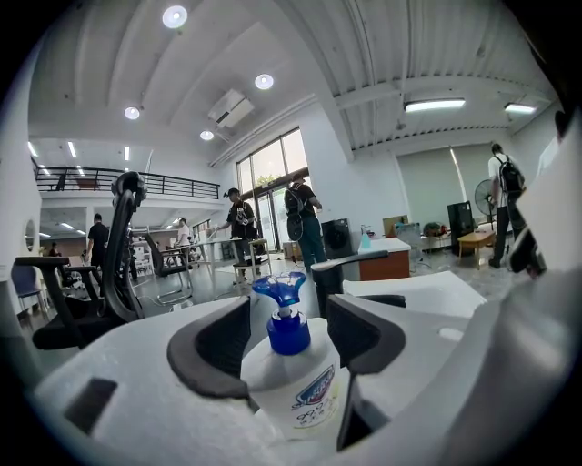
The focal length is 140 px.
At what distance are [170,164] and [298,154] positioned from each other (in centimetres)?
510.0

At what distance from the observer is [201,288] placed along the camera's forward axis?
1.995 metres

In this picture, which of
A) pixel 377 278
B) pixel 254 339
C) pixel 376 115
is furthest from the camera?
pixel 376 115

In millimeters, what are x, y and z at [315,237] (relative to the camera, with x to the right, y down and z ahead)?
(398, 113, 2225)

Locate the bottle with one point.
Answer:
(294, 383)

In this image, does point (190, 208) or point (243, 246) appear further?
point (190, 208)

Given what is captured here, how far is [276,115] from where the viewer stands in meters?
3.903

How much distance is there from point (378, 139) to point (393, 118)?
84.0 cm

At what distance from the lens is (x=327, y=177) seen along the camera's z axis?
3720mm

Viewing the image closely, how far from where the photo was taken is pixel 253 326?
39.01 inches

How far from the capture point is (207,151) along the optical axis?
17.841ft

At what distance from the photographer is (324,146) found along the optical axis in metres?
3.704

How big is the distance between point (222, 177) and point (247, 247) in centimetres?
559.2

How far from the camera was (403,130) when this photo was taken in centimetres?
225.5

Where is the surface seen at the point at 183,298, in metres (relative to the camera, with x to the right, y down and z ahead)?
(-1.516, 0.972, 1.528)

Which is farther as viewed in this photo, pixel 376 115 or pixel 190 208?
pixel 190 208

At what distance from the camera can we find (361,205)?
331.6 cm

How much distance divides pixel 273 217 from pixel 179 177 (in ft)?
14.117
